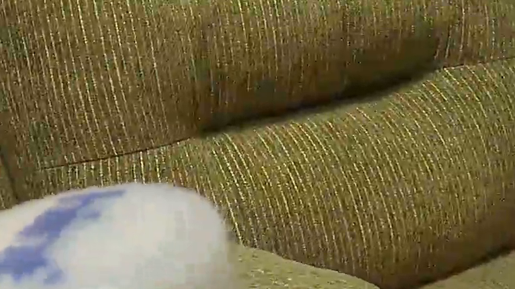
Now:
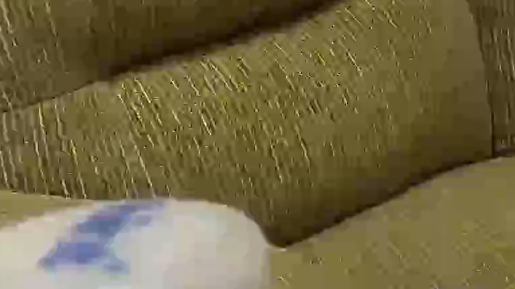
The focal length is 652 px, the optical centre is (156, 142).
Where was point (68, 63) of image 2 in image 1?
[169, 118]
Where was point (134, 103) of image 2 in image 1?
[227, 159]
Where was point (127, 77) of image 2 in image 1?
[222, 135]
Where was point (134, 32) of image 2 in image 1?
[230, 93]
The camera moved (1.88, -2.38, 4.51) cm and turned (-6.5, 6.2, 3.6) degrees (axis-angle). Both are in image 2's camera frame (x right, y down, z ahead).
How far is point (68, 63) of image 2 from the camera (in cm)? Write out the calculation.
In image 1: (169, 118)
Lens distortion: small
Corrected for the turn = (169, 118) rotated by (6.5, -6.2, -3.6) degrees = (94, 44)
Parallax in x = 94 - 68 = 26 px
Pixels from centre = 94 - 156 = -62 px
Depth = (focal length * move right - pixels from centre * move ahead) / parallax = (652 * 1.88 - (-62) * 4.51) / 26 = (1225.76 - (-279.62)) / 26 = 1505.38 / 26 = 57.9 cm
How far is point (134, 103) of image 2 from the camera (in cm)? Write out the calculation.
In image 1: (227, 159)
Lens distortion: small
Corrected for the turn = (227, 159) rotated by (6.5, -6.2, -3.6) degrees = (155, 83)
Parallax in x = 155 - 134 = 21 px
Pixels from centre = 155 - 156 = -1 px
Depth = (focal length * move right - pixels from centre * move ahead) / parallax = (652 * 1.88 - (-1) * 4.51) / 21 = (1225.76 - (-4.51)) / 21 = 1230.27 / 21 = 58.6 cm
